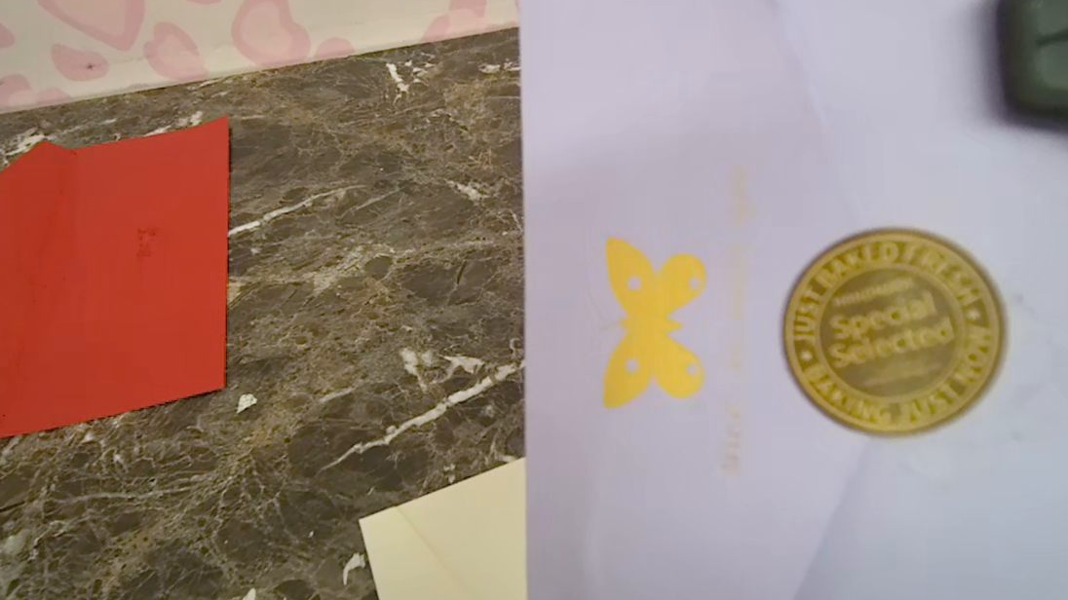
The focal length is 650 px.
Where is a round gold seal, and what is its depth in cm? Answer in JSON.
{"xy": [896, 306], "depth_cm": 7.9}
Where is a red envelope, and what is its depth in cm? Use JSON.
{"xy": [77, 266], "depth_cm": 38.2}
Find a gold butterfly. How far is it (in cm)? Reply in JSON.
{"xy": [649, 294], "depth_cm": 8.8}
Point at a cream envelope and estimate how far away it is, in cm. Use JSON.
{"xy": [447, 542], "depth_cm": 28.5}
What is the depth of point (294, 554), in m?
0.287
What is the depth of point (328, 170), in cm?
43.0
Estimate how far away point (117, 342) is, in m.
0.353
